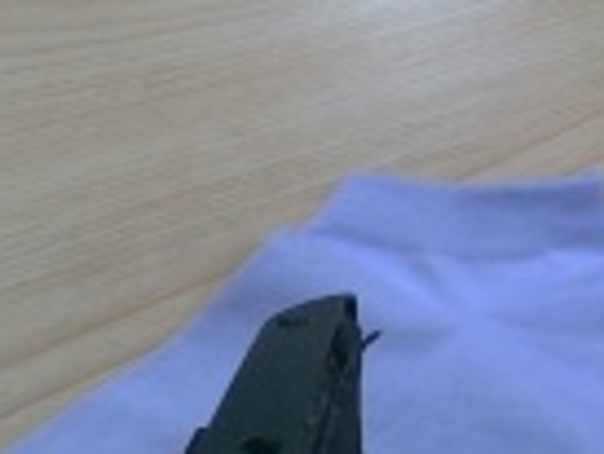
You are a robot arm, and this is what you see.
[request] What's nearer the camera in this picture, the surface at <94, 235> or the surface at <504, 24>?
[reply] The surface at <94, 235>, it seems.
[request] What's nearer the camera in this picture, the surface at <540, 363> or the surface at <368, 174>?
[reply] The surface at <540, 363>, it seems.
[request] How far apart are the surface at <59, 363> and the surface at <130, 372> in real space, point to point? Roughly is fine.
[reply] Around 15 millimetres.
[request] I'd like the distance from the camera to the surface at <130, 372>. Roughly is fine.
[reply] 196 millimetres from the camera.
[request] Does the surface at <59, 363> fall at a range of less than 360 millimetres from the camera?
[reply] Yes.
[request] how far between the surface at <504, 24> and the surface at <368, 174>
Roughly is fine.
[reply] Straight line: 74 millimetres.
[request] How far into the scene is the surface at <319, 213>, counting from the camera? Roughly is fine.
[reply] Roughly 218 millimetres.
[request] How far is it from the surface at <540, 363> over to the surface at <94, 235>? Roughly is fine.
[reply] They're about 102 millimetres apart.
